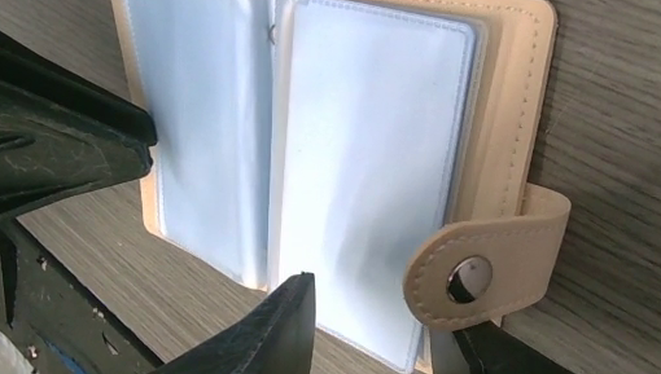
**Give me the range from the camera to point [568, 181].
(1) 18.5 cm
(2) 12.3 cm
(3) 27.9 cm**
2

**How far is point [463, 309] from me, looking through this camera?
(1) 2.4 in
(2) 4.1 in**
2

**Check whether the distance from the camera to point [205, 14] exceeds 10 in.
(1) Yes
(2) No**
2

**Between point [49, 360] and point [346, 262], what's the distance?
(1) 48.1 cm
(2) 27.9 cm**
2

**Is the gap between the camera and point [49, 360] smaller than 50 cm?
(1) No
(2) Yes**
2

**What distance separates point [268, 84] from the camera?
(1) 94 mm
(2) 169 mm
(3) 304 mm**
2

